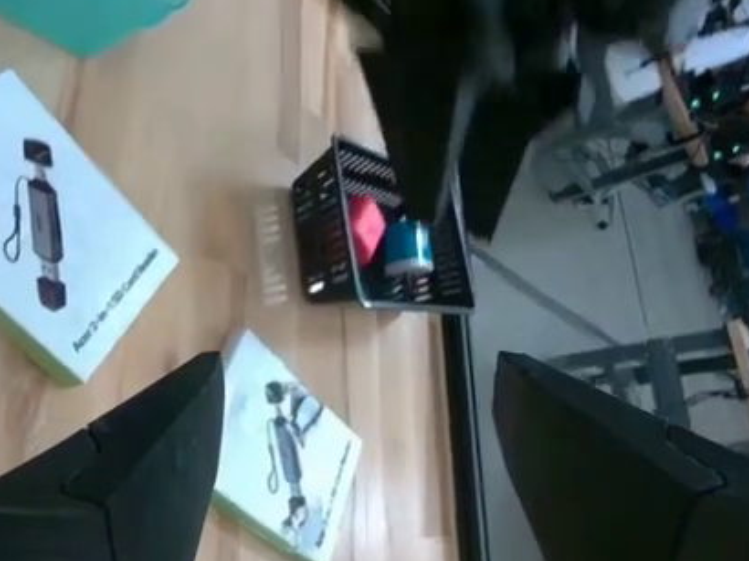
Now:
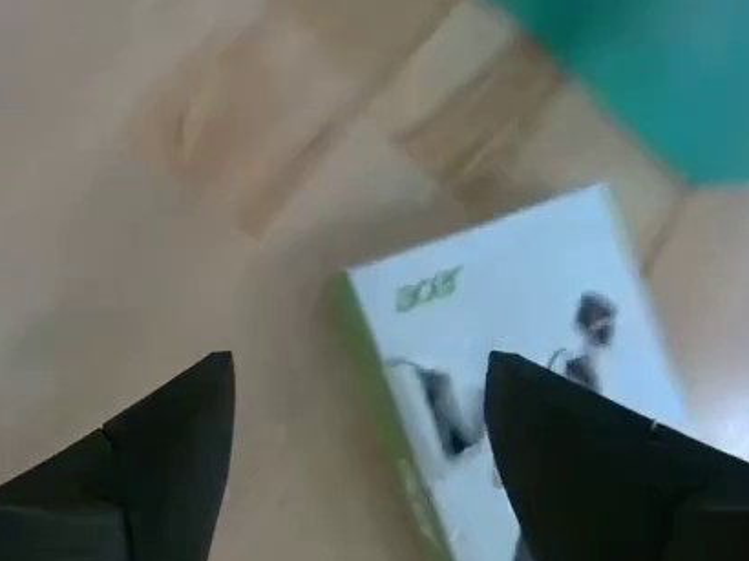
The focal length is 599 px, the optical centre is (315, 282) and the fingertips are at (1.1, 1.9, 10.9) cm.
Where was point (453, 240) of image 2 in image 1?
out of view
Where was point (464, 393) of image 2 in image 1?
out of view
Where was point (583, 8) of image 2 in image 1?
out of view
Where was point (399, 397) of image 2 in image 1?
out of view
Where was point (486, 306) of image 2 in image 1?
out of view
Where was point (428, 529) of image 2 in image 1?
out of view
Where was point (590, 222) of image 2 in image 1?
[11, 93]
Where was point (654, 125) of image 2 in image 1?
[36, 19]
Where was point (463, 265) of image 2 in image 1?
out of view
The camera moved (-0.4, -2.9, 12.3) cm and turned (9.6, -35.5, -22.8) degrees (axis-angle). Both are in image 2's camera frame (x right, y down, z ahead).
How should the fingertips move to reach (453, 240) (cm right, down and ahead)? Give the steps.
Same point in image 1: out of view, so can't triangulate
Estimated depth: about 14.9 cm
Right of the camera = (x - centre x) * depth / focal length = (453 - 315) * 14.9 / 599 = 3.4 cm
Down from the camera = (y - centre y) * depth / focal length = (240 - 282) * 14.9 / 599 = -1.0 cm
From the fingertips = (right, down, depth) - fingertips = (3.4, -1.0, 14.9) - (1.1, 1.9, 10.9) = (2.3, -2.9, 4.0) cm
Between the fingers? no
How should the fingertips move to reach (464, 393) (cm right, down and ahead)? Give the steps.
Same point in image 1: out of view, so can't triangulate
Estimated depth: about 14.4 cm
Right of the camera = (x - centre x) * depth / focal length = (464 - 315) * 14.4 / 599 = 3.6 cm
Down from the camera = (y - centre y) * depth / focal length = (393 - 282) * 14.4 / 599 = 2.7 cm
From the fingertips = (right, down, depth) - fingertips = (3.6, 2.7, 14.4) - (1.1, 1.9, 10.9) = (2.5, 0.8, 3.5) cm
Between the fingers? no
